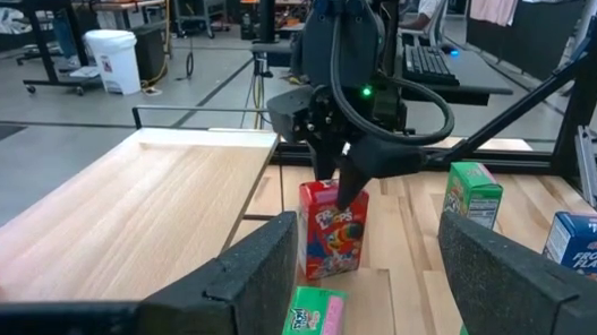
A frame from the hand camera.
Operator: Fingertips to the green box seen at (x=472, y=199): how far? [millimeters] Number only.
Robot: 366
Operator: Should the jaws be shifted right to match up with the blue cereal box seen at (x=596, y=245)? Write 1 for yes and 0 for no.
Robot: 1
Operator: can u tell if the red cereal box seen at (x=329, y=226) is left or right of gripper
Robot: left
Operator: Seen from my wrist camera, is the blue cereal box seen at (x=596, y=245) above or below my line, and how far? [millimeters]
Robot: down: 146
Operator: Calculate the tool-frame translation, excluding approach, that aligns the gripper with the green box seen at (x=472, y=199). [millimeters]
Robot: right: 153 / down: 136
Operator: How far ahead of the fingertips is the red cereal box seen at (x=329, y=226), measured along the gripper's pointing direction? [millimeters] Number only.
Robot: 277
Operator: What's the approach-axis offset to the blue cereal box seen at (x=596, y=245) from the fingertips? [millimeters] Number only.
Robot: 218
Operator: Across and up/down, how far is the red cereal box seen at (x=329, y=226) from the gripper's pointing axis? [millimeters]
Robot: left: 20 / down: 159
